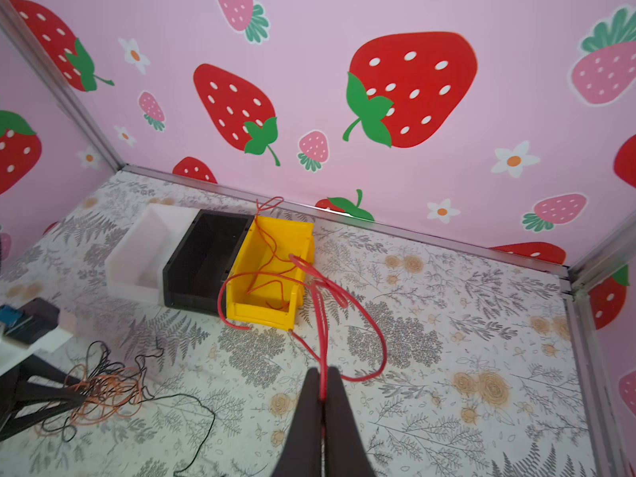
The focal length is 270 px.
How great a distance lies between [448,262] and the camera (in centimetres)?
52.7

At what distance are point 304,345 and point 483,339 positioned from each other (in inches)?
11.70

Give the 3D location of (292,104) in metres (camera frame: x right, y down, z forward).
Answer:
(-0.046, -0.231, 0.488)

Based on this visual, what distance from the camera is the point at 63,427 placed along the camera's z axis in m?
0.419

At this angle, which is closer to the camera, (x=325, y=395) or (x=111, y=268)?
(x=325, y=395)

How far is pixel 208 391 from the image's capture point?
43.2cm

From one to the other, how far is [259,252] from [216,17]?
14.97 inches

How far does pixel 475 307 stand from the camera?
47.2 cm

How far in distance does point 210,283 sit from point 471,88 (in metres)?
0.542

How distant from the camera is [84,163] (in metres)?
0.760

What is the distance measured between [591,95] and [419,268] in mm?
332

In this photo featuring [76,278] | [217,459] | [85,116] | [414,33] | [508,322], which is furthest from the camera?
[85,116]

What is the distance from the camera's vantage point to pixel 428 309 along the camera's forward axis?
1.566 ft

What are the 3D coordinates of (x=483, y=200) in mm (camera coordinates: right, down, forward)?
(305, -66, 485)

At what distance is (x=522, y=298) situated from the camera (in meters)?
0.472

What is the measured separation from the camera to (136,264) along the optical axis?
555 millimetres

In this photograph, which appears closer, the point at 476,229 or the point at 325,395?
the point at 325,395
